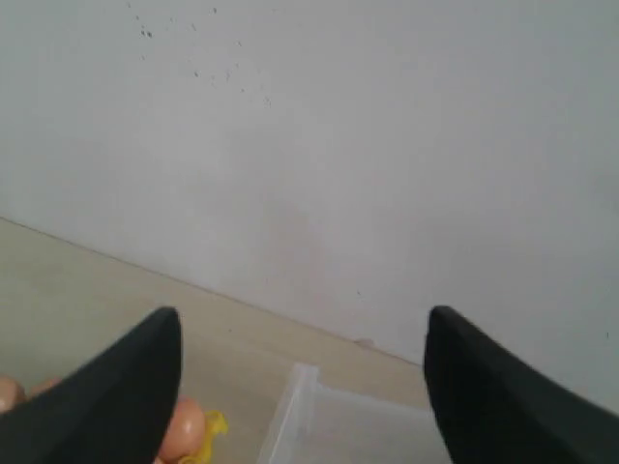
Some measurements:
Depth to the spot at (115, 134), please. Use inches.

23.3 in.

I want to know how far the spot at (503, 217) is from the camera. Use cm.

About 41.6 cm.

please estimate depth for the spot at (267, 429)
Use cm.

It's roughly 42.7 cm from the lens.

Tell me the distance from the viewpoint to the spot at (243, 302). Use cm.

About 60.6 cm.

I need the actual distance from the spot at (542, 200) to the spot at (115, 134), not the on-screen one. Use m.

roughly 0.481 m

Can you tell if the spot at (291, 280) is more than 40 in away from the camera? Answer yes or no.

no

